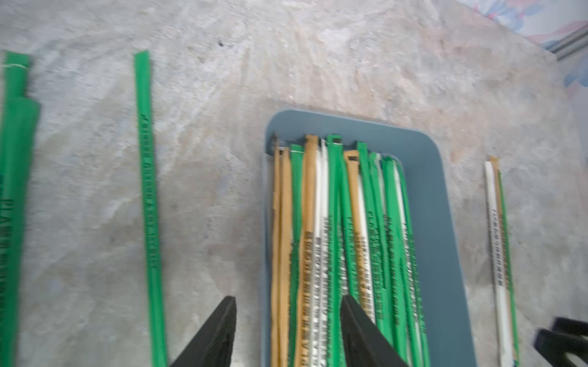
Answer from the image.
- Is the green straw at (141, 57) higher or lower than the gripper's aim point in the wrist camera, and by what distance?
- Target offset 10.0 centimetres up.
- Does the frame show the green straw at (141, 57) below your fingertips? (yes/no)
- No.
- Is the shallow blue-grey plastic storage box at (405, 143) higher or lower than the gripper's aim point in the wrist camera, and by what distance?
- Target offset 2.6 centimetres up.
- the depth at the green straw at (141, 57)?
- Maybe 17.4 centimetres.
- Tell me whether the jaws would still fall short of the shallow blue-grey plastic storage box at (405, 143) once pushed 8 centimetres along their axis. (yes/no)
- yes
